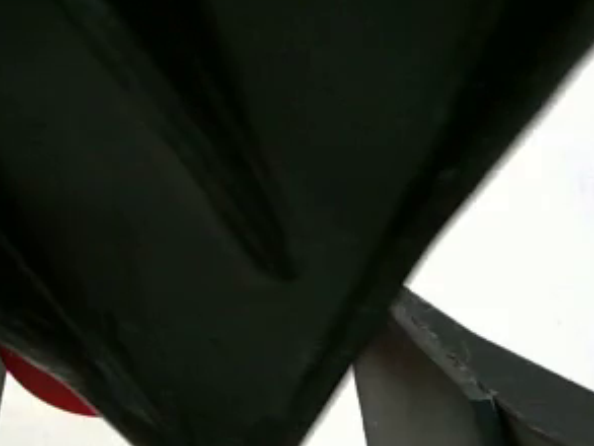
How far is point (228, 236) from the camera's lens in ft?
0.218

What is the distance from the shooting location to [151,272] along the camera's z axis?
0.068m

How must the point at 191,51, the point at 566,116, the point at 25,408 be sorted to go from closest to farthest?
the point at 191,51, the point at 25,408, the point at 566,116

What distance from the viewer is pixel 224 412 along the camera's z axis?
8.1 cm

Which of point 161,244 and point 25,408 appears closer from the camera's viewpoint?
point 161,244

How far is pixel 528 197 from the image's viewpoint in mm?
356

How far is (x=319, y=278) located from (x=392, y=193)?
0.035 ft

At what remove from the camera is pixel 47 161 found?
60 millimetres

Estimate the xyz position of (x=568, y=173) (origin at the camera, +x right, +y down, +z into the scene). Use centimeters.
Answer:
(11.4, -2.2, 36.0)

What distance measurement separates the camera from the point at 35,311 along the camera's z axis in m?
0.068

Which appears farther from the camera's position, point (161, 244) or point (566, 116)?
point (566, 116)

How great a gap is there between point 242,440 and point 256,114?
3.8 cm

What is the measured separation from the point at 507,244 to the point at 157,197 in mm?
305

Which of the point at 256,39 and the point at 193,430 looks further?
the point at 193,430

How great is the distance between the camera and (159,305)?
2.78 inches

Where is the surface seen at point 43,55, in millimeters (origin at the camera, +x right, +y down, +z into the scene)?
(-18, -12, 54)

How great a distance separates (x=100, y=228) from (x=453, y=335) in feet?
0.203

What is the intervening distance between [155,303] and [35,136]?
2.0 centimetres

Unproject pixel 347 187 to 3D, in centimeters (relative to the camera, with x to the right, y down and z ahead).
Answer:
(0.4, -0.3, 6.6)

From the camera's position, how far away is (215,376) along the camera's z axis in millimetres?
77

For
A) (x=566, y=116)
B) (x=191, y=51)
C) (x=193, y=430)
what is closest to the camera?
(x=191, y=51)

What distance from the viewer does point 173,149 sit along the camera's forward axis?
6.0 cm
